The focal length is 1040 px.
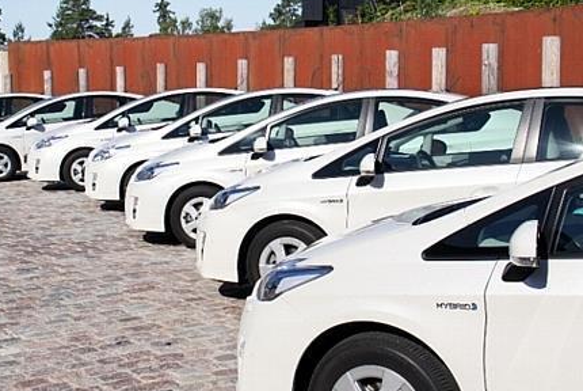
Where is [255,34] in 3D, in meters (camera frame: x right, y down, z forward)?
(-0.74, -3.30, 21.28)

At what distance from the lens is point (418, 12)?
28012 mm

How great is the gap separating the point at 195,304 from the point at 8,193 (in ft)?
27.9

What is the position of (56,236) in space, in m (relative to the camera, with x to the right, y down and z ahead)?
(-2.53, 0.45, 11.12)

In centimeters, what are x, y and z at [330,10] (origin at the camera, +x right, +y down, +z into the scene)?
(136, -653, 3666)

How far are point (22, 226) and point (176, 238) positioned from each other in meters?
2.53

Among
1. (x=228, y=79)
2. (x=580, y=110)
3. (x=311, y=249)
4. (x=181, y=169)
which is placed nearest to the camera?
(x=311, y=249)

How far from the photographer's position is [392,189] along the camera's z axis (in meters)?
6.89

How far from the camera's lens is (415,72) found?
17.4 m

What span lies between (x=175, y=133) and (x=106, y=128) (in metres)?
2.93

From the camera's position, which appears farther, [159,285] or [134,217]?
[134,217]

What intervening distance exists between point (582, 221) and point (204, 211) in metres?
4.42

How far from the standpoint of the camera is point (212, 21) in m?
69.6

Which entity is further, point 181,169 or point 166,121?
point 166,121

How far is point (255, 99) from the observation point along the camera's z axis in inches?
470

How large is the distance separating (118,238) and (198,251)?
11.1ft

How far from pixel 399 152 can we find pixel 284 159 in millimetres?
2516

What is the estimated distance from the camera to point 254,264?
7507 millimetres

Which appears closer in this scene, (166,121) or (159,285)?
(159,285)

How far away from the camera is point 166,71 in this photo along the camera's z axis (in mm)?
23697

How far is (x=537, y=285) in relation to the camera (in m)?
3.79

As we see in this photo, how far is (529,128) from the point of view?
6.68 meters

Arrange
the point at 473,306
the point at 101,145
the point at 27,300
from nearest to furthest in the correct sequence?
the point at 473,306 → the point at 27,300 → the point at 101,145
